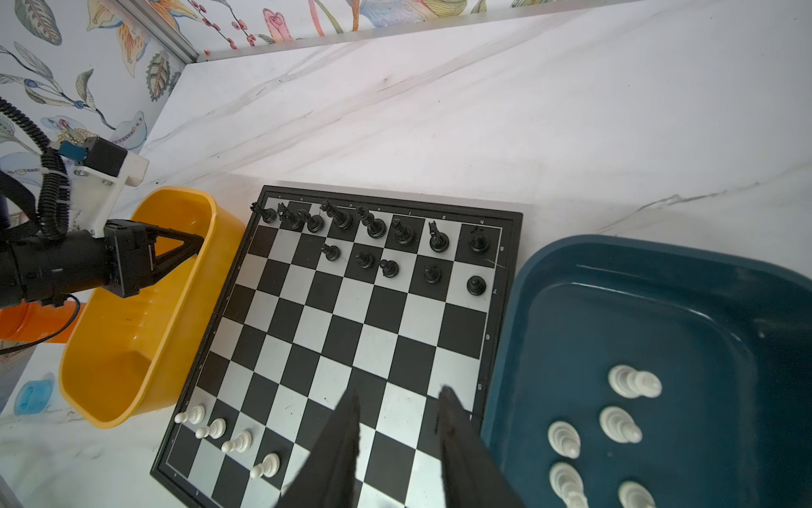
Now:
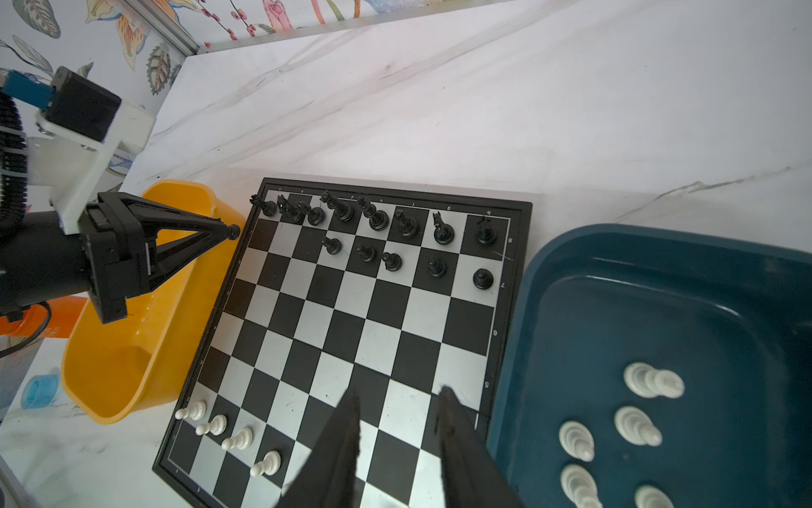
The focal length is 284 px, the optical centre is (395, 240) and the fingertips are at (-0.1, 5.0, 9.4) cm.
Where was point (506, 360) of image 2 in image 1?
[498, 363]
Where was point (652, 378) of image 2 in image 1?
[633, 379]
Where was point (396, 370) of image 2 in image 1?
[393, 373]
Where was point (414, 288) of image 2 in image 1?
[410, 294]
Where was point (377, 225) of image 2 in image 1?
[375, 232]
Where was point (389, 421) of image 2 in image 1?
[386, 423]
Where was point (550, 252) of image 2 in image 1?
[538, 260]
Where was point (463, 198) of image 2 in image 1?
[458, 208]
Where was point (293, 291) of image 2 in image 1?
[293, 297]
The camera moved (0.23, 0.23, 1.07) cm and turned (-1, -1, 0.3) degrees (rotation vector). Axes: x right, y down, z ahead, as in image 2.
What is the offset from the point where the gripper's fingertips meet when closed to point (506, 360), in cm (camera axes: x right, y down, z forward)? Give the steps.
Same point in image 1: (498, 363)
Lens distortion: small
Corrected for the turn = (498, 363) rotated by (1, 1, -0.3) degrees = (503, 357)
Parallax in x = 503 - 506 = -3 px, too small to triangulate
Estimated depth ~ 16.9 cm
Right of the camera ~ 6.6 cm
Down from the camera ~ 6.7 cm
Offset = (right, down, depth) - fingertips = (6.6, 6.7, 16.9) - (-0.1, 5.0, 9.4) = (6.7, 1.7, 7.5) cm
Would closing now pinch that exact spot? no
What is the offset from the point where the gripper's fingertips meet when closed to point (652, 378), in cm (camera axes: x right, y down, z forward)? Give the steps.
Same point in image 1: (633, 379)
Lens distortion: small
Corrected for the turn = (633, 379) rotated by (1, 1, -0.3) degrees = (640, 374)
Parallax in x = 640 - 652 = -12 px
Pixels from centre = 640 - 395 = 245 px
Depth = (focal length * move right - pixels from centre * move ahead) / parallax = (284 * 0.23 - 245 * 1.07) / (-12) = (65.32 - 262.15) / (-12) = -196.83 / (-12) = 16.4 cm
Right of the camera ~ 14.9 cm
Down from the camera ~ 7.5 cm
Offset = (right, down, depth) - fingertips = (14.9, 7.5, 16.4) - (-0.1, 5.0, 9.4) = (15.0, 2.5, 7.0) cm
Would closing now pinch that exact spot? no
